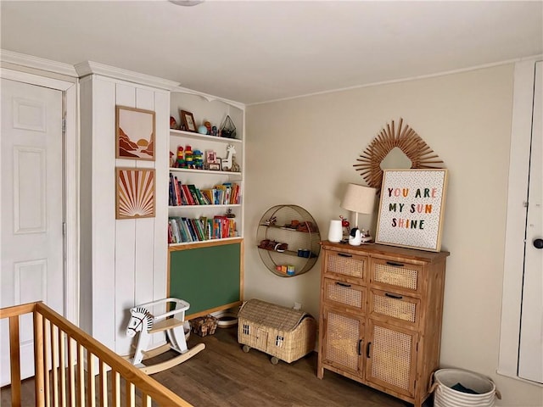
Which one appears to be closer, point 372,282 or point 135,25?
point 135,25

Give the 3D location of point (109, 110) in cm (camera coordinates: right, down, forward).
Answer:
(-121, -70, 293)

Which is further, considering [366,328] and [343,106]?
[343,106]

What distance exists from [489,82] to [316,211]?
1648 mm

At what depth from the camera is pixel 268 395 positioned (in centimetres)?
277

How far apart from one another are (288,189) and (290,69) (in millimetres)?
1257

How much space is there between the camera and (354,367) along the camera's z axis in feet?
9.33

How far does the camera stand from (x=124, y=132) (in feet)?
9.87

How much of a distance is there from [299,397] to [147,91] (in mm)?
2598

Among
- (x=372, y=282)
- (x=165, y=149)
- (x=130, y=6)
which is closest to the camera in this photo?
(x=130, y=6)

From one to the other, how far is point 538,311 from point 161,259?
9.10 ft

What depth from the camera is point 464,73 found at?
106 inches

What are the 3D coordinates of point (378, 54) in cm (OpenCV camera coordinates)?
(67, -93, 245)

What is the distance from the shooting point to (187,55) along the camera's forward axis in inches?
100

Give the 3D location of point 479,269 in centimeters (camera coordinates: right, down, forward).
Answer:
(142, 45, 266)

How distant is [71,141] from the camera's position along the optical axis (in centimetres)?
296

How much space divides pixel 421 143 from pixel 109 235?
244 centimetres

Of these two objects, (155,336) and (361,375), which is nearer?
(361,375)

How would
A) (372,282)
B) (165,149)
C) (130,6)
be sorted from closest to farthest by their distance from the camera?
1. (130,6)
2. (372,282)
3. (165,149)

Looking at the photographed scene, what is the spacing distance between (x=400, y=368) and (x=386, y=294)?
1.62 feet

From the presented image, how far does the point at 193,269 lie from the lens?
367 cm

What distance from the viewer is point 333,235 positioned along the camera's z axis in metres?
3.06

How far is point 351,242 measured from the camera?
2922 mm
